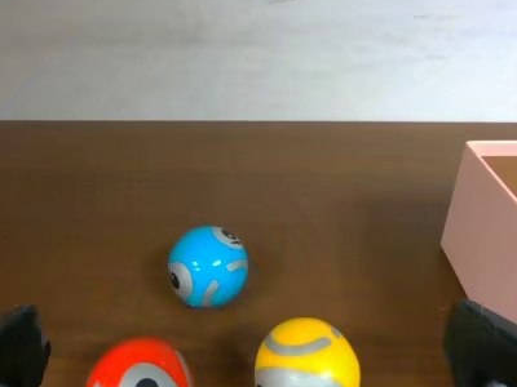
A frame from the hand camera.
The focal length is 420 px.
would the blue ball at (210, 257) be more than 0.12m across
Write 1 for yes and 0 for no.
0
I'd like to know which is nearer the camera: the blue ball at (210, 257) or the red ball at (140, 377).
The red ball.
